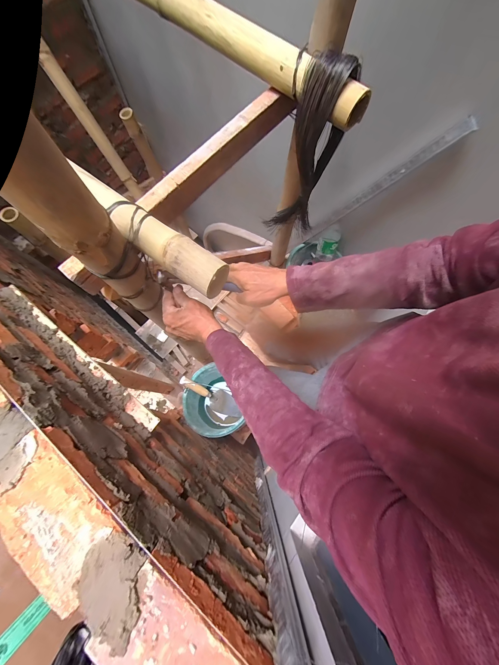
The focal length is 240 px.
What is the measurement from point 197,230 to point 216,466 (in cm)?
174.8

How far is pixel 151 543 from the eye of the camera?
299 mm

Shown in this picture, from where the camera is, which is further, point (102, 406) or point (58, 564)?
point (102, 406)

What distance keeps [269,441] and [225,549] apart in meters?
0.240

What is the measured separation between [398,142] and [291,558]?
3.299ft

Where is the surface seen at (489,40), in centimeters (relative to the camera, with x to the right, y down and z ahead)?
(38.9, -47.4, 39.4)

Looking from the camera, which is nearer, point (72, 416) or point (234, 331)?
point (72, 416)

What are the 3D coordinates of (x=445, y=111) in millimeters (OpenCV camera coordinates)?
(442, -499, 547)

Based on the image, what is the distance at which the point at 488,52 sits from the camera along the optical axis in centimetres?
41.2

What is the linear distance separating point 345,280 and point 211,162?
34.2 cm

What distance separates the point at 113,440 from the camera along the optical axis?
0.433m

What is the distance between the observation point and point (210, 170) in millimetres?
476

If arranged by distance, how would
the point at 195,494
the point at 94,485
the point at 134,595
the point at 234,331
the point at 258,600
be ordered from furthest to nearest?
1. the point at 234,331
2. the point at 195,494
3. the point at 258,600
4. the point at 94,485
5. the point at 134,595

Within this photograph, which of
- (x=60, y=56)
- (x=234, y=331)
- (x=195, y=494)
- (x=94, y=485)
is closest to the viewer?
(x=94, y=485)

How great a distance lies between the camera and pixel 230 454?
95.6 centimetres

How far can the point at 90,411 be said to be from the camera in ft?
1.495

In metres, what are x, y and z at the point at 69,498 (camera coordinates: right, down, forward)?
(-0.216, 0.200, 0.292)

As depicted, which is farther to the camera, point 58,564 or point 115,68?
point 115,68

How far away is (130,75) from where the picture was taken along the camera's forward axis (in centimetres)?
103.3

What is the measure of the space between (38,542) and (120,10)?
4.731 ft

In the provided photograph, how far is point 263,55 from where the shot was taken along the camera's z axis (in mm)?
454

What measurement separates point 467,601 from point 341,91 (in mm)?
633

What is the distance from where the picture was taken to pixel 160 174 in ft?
4.135
